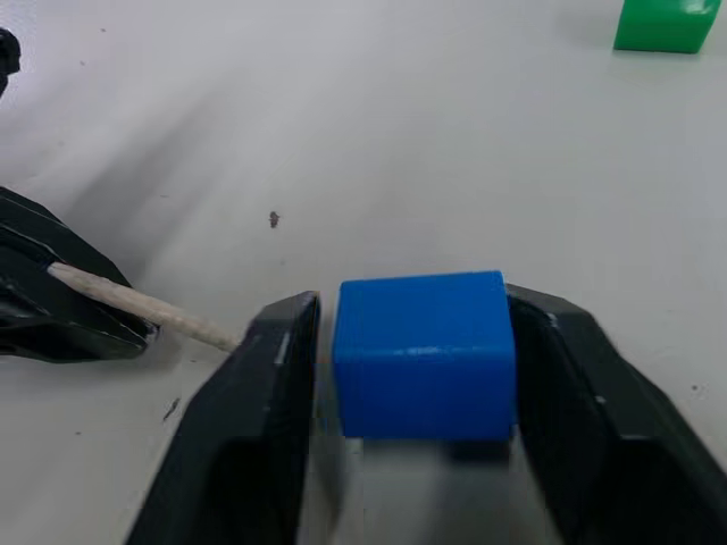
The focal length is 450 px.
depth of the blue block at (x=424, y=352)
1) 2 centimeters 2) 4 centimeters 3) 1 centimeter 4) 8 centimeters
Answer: 4) 8 centimeters
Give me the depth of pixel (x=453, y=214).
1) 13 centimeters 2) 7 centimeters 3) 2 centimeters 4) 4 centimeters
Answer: 1) 13 centimeters
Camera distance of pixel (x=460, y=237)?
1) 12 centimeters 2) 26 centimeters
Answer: 1) 12 centimeters
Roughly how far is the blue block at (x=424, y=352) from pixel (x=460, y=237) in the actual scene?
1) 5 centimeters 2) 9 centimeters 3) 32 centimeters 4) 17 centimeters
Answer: 1) 5 centimeters
